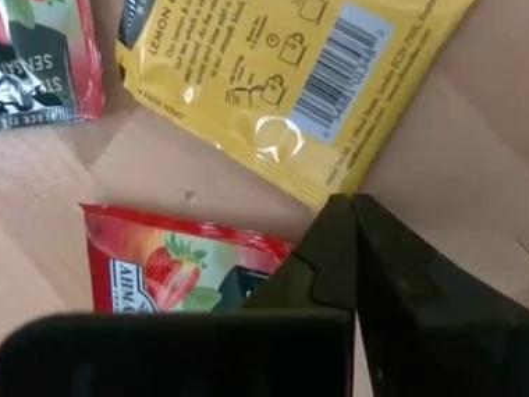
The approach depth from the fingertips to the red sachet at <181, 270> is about 1.2 cm.
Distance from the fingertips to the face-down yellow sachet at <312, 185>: 1.3 cm.
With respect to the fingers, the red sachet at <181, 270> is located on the left.
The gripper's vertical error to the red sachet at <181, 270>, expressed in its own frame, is 2.4 cm down.
